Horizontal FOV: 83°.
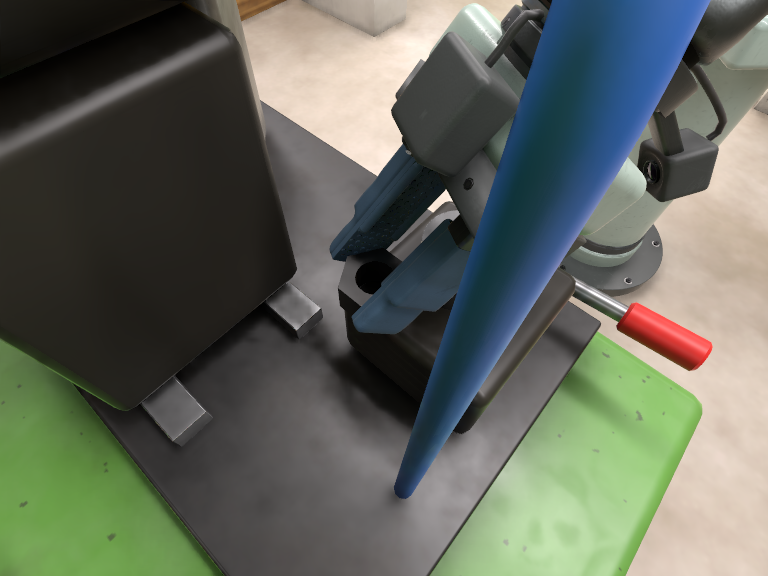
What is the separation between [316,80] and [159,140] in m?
2.106

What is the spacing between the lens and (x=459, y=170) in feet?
0.531

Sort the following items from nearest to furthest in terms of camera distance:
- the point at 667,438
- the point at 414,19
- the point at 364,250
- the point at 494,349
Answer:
the point at 494,349
the point at 364,250
the point at 667,438
the point at 414,19

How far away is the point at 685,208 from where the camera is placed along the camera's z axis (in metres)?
1.679

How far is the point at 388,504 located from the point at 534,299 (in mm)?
235

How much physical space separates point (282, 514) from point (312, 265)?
179 mm

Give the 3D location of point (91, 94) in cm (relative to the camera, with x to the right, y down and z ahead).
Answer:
(-10.2, -6.7, 15.1)

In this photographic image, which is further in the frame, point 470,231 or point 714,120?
point 714,120

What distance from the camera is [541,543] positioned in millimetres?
277

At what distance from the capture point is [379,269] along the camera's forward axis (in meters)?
0.248

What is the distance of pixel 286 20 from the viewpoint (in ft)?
7.648

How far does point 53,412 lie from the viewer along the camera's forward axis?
1.025ft

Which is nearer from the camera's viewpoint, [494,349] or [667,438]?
[494,349]

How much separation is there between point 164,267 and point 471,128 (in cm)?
16.1

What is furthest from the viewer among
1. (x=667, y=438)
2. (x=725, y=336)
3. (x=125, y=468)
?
(x=725, y=336)

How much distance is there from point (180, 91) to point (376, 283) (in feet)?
0.455

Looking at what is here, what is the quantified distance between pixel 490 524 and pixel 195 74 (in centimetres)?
29.9

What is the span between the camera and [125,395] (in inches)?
9.83

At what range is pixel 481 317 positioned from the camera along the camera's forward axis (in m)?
0.067

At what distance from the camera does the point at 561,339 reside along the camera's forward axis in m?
0.321

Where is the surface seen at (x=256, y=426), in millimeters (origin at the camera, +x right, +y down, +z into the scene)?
(-83, 90, 282)

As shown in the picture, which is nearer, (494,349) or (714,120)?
(494,349)

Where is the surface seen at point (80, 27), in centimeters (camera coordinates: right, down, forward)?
(-9.9, -8.5, 14.2)
